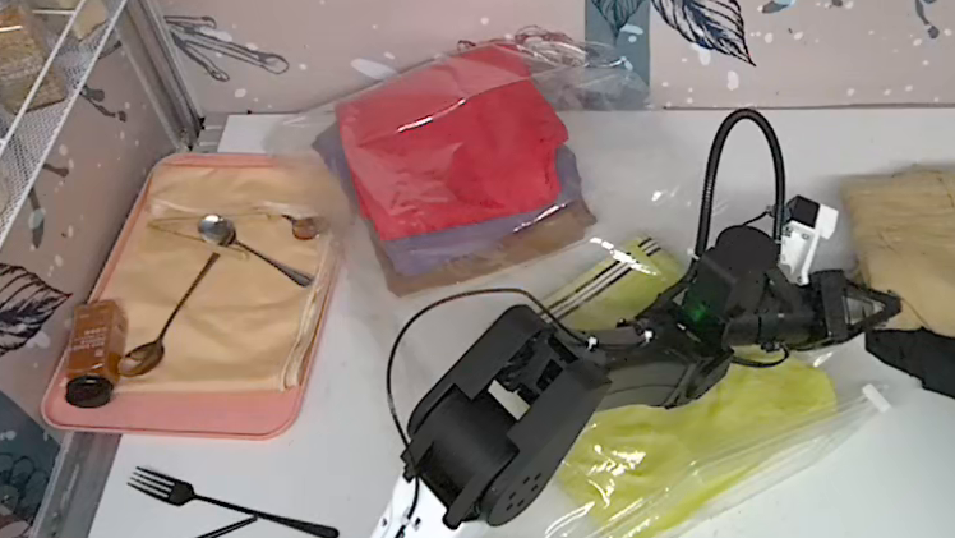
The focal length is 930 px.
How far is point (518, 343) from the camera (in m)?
0.651
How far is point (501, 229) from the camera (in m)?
1.028
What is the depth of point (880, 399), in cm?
91.3
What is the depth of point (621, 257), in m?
1.027
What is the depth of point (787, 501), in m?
0.904
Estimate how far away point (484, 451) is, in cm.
62.6
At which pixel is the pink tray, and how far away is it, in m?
(210, 317), 1.032 m
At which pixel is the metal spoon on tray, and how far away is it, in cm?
(225, 235), 109.6 cm
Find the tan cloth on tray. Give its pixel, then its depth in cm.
(227, 267), 107.8 cm
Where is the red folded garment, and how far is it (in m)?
(464, 138), 1.076 m
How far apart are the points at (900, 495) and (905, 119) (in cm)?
52.7
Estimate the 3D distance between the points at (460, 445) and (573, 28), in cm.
68.8
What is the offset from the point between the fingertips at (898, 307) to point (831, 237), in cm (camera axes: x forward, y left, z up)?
0.3, 6.5, 7.0
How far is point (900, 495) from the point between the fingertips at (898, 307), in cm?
18.2
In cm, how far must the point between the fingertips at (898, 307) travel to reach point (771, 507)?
23.3
